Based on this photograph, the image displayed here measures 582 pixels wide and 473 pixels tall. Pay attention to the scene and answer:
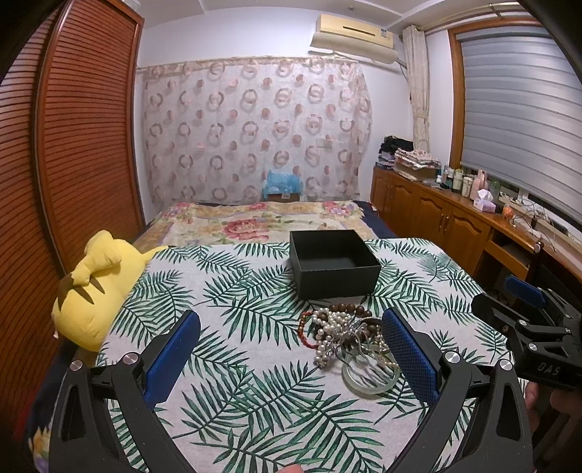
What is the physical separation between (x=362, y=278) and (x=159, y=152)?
2280 millimetres

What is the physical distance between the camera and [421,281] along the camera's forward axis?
0.38m

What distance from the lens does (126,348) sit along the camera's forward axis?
0.22m

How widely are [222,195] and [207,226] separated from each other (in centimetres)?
97.7

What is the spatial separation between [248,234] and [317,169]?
1295 mm

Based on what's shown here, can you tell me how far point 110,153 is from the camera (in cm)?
78.6

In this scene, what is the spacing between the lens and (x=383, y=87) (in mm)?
1774

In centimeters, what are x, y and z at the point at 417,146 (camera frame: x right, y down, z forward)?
(125.2, -100.0, 178.9)

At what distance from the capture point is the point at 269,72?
163.2 centimetres

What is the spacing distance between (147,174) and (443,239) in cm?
271.4

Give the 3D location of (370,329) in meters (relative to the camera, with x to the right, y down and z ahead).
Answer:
(0.107, 0.110, 0.275)

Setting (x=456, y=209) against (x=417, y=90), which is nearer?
(x=456, y=209)

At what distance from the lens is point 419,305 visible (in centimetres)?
32.2

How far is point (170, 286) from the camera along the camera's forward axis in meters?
0.35

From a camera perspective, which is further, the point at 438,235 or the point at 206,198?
the point at 206,198

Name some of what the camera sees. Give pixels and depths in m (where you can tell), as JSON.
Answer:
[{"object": "floral bedspread", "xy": [262, 222], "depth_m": 1.315}, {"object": "wooden cabinet", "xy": [451, 216], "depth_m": 1.220}, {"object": "pale green bangle", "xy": [371, 373]}, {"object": "red bead bracelet", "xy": [301, 329]}, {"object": "yellow plush toy", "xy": [91, 287]}, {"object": "louvred wardrobe", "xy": [73, 146]}]

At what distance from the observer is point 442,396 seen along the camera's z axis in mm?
44

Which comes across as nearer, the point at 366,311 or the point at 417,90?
the point at 366,311
